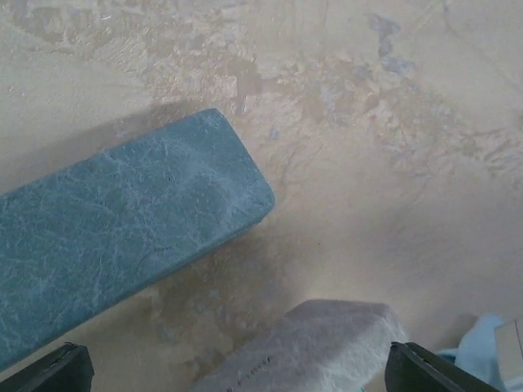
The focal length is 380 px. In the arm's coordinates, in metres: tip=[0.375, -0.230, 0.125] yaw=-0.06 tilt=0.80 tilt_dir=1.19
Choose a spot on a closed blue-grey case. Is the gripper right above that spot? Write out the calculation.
Closed blue-grey case: pixel (89, 241)
Going straight down, the gripper lands at: (174, 357)
Offset right in the picture: about -0.045 m
Offset up in the picture: about 0.049 m
Picture right, in the arm's axes = (cos(yaw), sin(yaw)) = (cos(-0.06), sin(-0.06)) = (0.998, -0.060)
Picture up, in the arm's axes = (-sin(yaw), cos(yaw)) = (0.060, 0.998)
Move = offset right * picture right + offset up * picture up = -0.045 * (0.998, -0.060) + 0.049 * (0.060, 0.998) = (-0.042, 0.052) m
Target = tip + move = (0.375, -0.230) + (-0.042, 0.052) = (0.333, -0.178) m
Length of the move = sqrt((-0.042)^2 + 0.052^2) = 0.067 m
Lined up (within 0.02 m)? 0.067 >= 0.02, so no
